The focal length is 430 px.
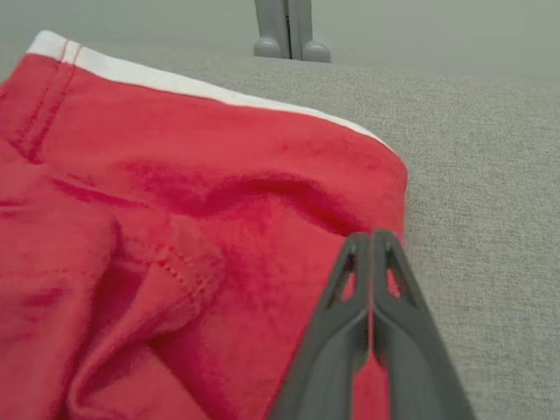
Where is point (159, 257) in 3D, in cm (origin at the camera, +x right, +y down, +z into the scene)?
(-3.2, 1.3, 12.4)

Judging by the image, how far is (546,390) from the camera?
0.135 m

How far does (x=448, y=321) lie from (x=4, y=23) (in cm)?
79.5

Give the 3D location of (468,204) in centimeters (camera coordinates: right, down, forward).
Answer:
(9.1, -0.2, 19.5)

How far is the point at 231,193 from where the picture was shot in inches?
6.00

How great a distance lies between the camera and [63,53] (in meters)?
0.182

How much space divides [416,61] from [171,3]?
34.2cm

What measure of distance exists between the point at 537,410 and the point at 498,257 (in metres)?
0.064

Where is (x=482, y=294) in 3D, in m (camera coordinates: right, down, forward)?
(0.081, 0.034, 0.161)

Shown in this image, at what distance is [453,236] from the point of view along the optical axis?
0.597ft

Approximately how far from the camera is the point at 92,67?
0.182 m

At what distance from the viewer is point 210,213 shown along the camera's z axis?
0.500 ft

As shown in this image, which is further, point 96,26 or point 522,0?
point 96,26

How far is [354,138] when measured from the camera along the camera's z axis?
0.167 m

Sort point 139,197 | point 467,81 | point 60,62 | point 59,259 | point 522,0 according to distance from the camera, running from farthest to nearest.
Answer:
point 522,0, point 467,81, point 60,62, point 139,197, point 59,259

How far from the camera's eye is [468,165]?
0.701 feet

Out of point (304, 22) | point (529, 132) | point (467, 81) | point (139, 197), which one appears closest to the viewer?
point (139, 197)

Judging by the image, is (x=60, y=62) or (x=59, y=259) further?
(x=60, y=62)

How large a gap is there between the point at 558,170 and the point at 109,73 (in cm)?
21.9

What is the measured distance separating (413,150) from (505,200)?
0.182 ft

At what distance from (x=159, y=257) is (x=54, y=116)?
0.272 feet

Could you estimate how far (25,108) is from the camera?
6.64 inches

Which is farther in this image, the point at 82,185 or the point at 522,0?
the point at 522,0
